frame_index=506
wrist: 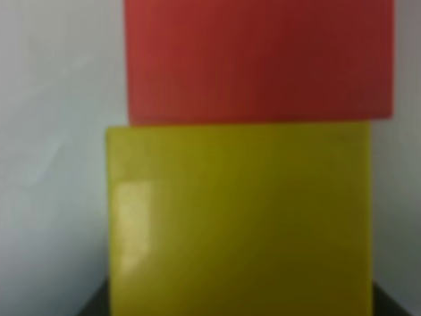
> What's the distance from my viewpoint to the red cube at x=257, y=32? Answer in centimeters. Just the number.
9.0
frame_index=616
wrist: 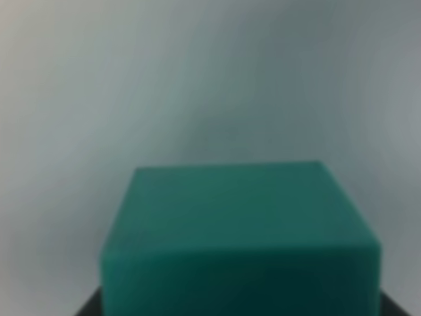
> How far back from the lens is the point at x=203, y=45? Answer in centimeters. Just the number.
16.1
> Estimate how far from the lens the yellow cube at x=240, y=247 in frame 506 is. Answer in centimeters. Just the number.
9.1
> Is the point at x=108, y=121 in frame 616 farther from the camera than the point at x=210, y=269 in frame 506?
Yes.
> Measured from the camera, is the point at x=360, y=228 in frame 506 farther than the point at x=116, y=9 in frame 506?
No.
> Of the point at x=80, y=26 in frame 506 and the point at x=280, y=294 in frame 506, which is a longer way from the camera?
point at x=80, y=26 in frame 506
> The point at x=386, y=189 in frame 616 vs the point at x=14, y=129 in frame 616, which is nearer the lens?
point at x=14, y=129 in frame 616
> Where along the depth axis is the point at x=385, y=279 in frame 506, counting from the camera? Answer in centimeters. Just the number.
11.6
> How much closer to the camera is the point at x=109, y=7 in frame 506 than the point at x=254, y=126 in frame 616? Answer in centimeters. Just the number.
6.1
